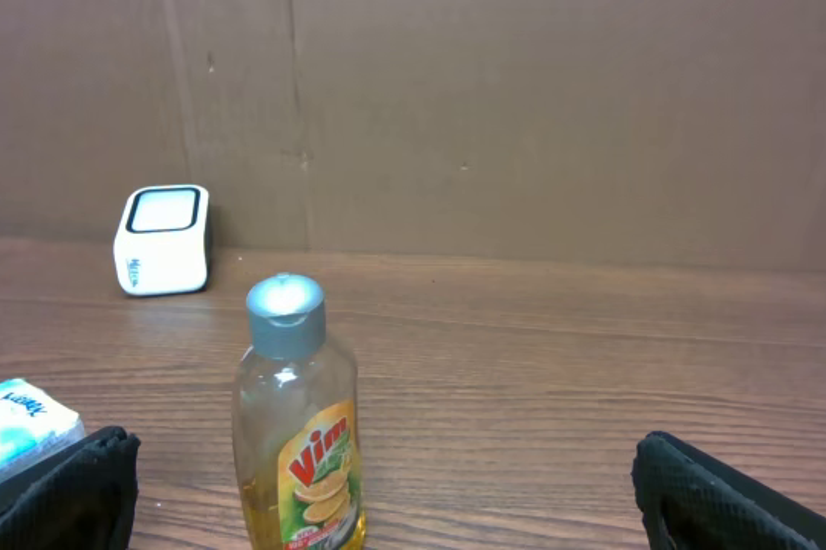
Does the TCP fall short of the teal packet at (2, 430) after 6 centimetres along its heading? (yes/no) yes
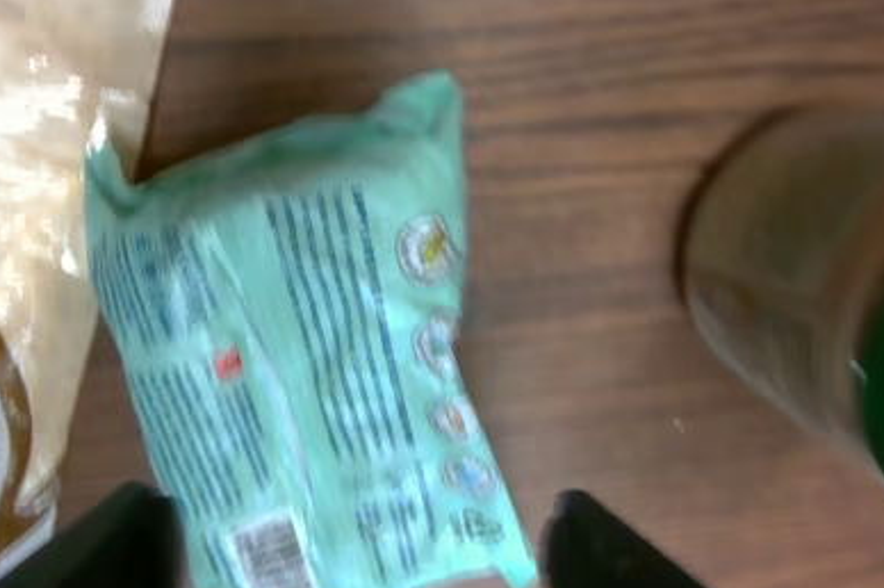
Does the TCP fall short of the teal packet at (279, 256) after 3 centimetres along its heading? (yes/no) yes
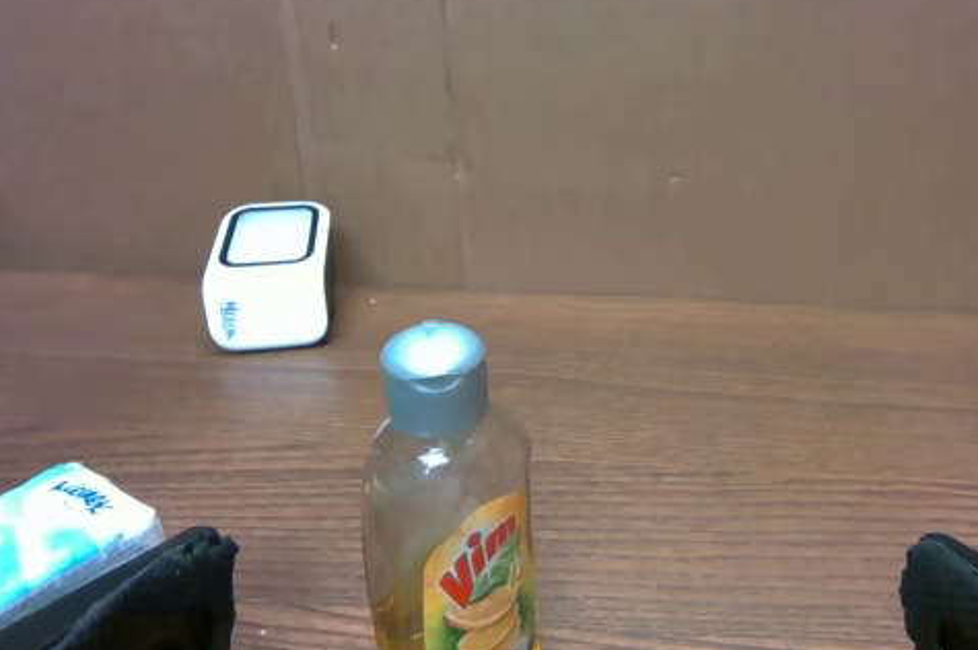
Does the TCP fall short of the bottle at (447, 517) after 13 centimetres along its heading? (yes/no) no
